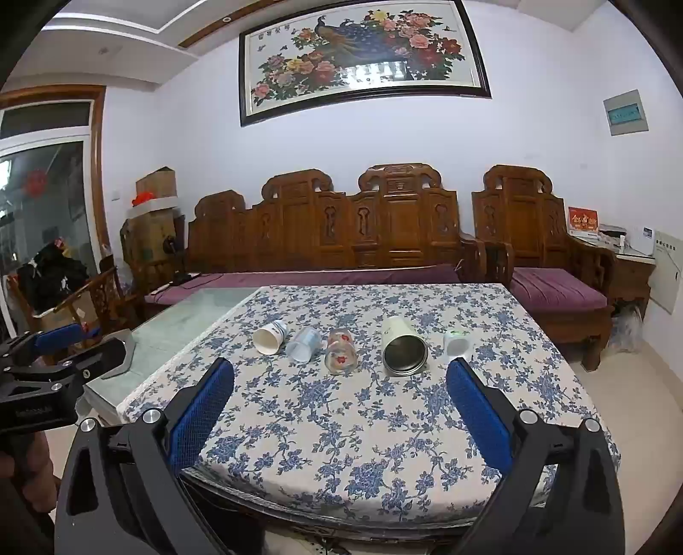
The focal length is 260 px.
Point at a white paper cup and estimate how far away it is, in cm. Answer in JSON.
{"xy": [269, 336], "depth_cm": 60.0}
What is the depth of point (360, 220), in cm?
162.6
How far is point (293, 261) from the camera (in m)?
1.775
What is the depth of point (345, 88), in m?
1.402
